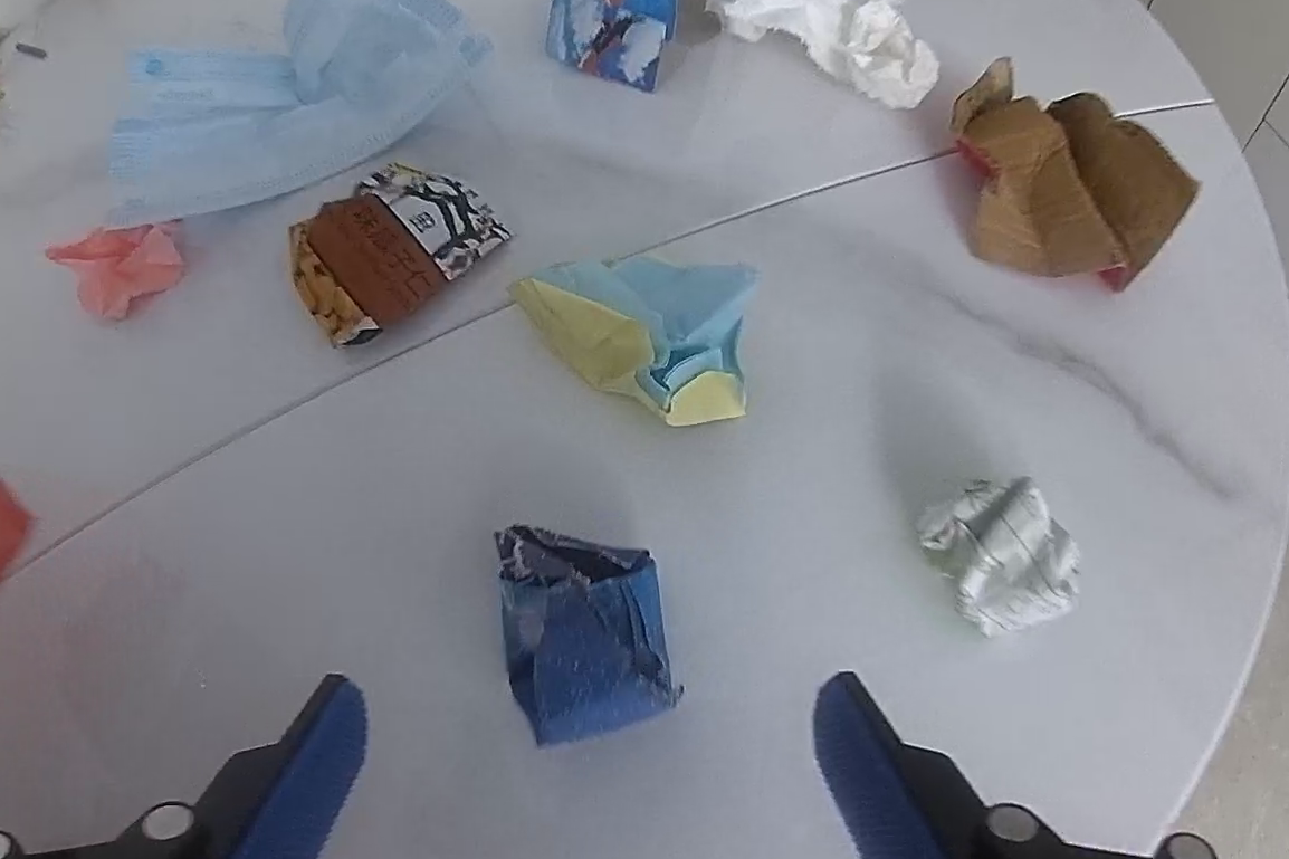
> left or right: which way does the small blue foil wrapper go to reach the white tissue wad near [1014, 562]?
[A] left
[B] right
B
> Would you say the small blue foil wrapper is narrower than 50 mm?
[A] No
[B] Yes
B
